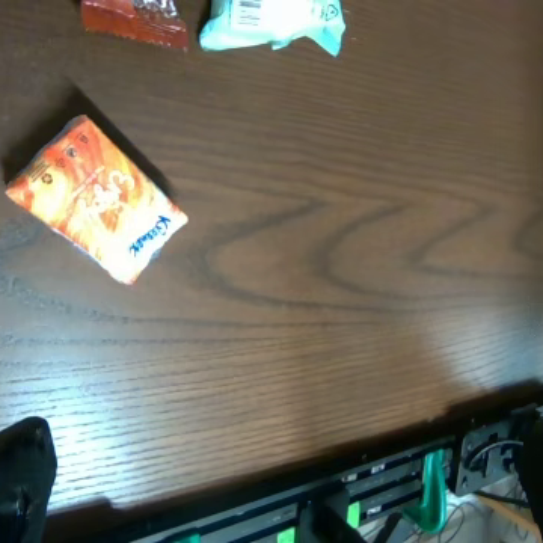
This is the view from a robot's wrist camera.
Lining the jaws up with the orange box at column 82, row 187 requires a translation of 10 centimeters left and 1 centimeter up.
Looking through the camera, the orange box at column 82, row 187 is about 23 centimeters away.
